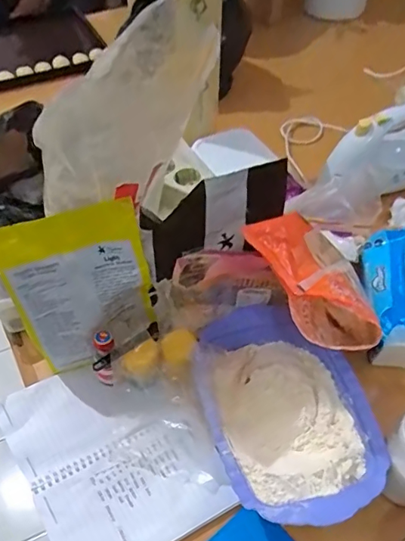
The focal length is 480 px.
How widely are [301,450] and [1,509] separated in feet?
3.80

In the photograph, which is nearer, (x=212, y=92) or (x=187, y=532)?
(x=187, y=532)

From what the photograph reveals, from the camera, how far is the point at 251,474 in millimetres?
483

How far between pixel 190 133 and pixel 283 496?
586mm

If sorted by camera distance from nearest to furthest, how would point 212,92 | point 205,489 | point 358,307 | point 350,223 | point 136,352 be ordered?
1. point 358,307
2. point 205,489
3. point 136,352
4. point 350,223
5. point 212,92

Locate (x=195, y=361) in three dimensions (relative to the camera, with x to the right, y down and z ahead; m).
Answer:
(-0.008, 0.107, 0.547)

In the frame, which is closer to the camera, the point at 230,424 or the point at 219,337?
the point at 230,424

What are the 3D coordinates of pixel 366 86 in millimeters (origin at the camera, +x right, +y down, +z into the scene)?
(326, -349, 1071)

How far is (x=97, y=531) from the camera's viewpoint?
18.90 inches

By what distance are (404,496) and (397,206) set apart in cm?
48.4

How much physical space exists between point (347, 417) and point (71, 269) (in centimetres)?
35.5

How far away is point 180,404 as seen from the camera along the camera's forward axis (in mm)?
557

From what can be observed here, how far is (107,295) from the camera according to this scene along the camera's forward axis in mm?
559

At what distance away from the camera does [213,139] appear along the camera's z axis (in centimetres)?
85.4

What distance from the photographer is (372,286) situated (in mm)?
667

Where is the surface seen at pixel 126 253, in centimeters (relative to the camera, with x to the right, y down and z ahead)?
(-8.2, -1.3, 54.2)

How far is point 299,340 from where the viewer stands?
61.5cm

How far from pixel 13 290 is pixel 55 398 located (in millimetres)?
146

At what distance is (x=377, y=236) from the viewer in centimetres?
71.5

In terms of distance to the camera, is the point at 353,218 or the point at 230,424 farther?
the point at 353,218

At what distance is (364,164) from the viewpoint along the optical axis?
82.0cm

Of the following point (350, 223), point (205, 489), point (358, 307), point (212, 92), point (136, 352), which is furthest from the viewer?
point (212, 92)

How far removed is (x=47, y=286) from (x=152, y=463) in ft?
0.77
